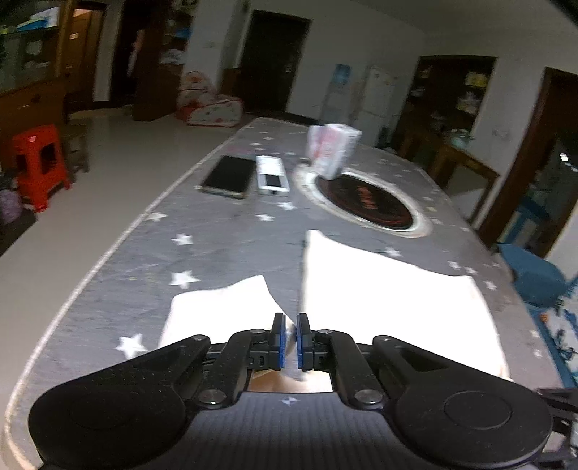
1. depth from camera for the surface at (171, 43)
Report lengths in m.
2.58
2. Depth to the surface at (80, 178), please. Report lengths in m.
1.54
3. Depth to the surface at (434, 107), please. Report lengths in m.
3.20
4. What is the true 3D distance from the surface at (172, 64) to the surface at (65, 299)? Report lengths in m.
3.57
5. Estimate depth: the surface at (510, 351). Report lengths in m.
0.28
6. Please tell me whether the surface at (65, 299) or the surface at (172, 64) is farther from the camera.
surface at (172, 64)
7. How far is the surface at (468, 216) from where the picture was taken? Report lengths in m.
2.38
